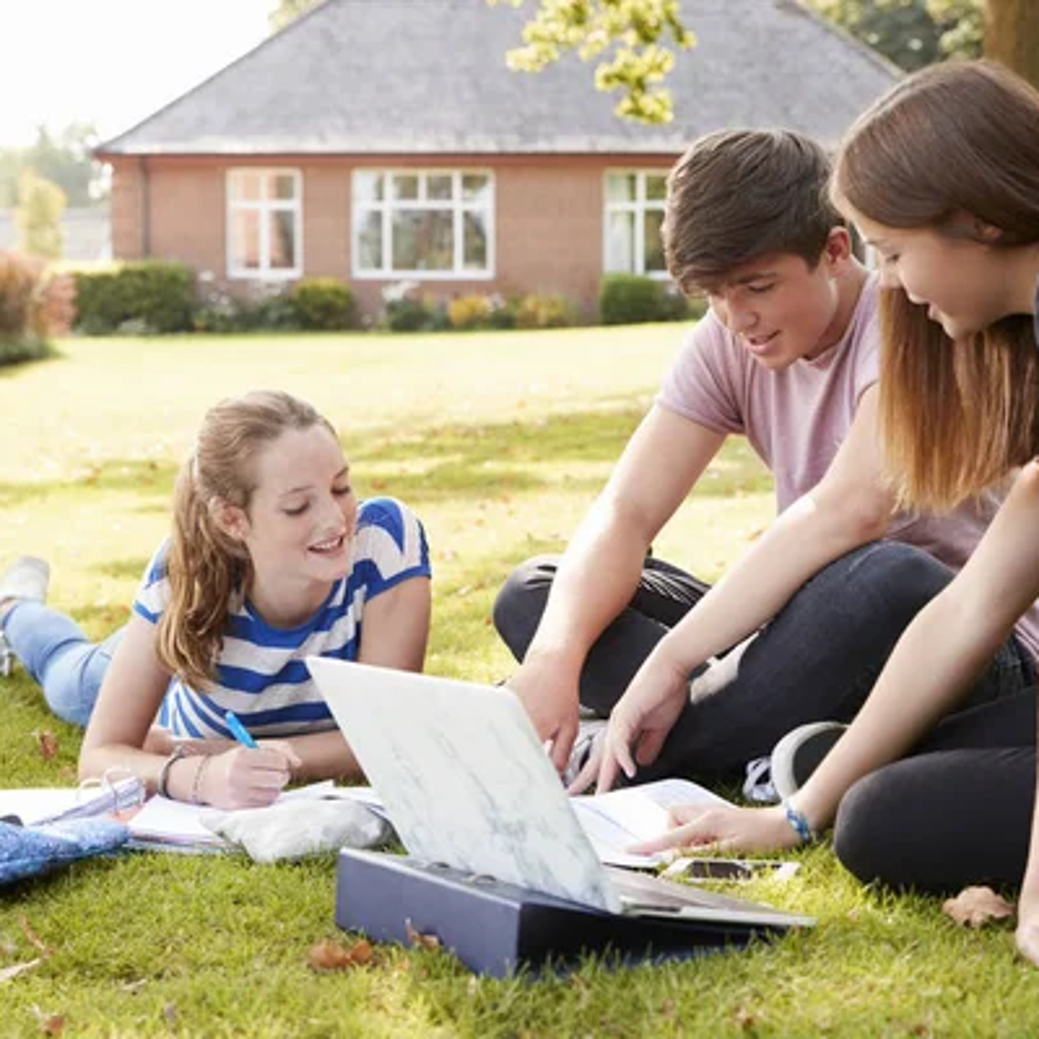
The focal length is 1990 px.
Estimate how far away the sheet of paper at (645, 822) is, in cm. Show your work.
Edge pixels: (583, 829), (726, 802)
Real size ≈ 28.0 cm
Size in the image = √((726 - 583)² + (829 - 802)²) = 146 px
Distance = focal length · real size / size in the image = 1990 · 28.0 / 146 = 381.6 cm
